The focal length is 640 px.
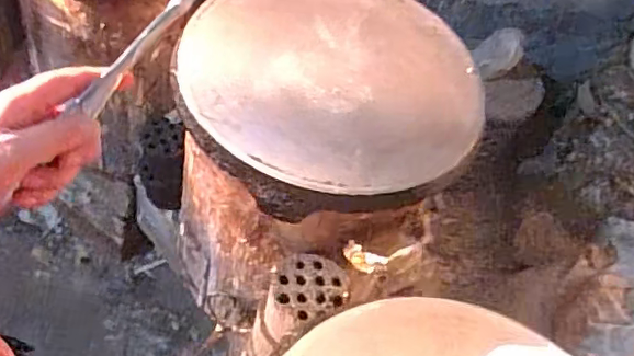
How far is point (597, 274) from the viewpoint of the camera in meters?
1.482

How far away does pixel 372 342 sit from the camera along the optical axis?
616 millimetres

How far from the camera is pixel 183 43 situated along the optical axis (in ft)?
2.579

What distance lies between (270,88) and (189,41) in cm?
12.6

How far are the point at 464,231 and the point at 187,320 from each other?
0.795 metres

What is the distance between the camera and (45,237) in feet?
5.031

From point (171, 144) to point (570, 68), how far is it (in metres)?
1.103

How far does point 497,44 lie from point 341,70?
2.793ft

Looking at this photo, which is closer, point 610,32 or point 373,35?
point 373,35

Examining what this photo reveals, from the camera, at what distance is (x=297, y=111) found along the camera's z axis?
749 mm

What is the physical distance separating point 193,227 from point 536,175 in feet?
3.373

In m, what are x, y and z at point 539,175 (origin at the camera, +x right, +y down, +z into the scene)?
(0.552, -0.008, 1.663)

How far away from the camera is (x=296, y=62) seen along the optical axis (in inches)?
31.12

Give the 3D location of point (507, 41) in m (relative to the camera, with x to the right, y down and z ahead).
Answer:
(0.438, -0.319, 1.508)

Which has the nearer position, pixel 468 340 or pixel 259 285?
pixel 468 340

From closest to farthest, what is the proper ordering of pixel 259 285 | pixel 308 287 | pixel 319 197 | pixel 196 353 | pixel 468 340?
pixel 468 340, pixel 319 197, pixel 308 287, pixel 259 285, pixel 196 353

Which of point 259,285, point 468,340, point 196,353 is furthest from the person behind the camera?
point 196,353

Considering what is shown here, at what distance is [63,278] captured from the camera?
4.927 feet

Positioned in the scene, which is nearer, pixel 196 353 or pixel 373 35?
pixel 373 35

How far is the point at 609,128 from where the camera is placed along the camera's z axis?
1503 millimetres

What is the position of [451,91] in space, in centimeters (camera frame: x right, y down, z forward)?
(16.7, -10.9, 81.2)

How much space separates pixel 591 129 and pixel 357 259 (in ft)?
3.121

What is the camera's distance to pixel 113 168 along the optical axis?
1236 millimetres
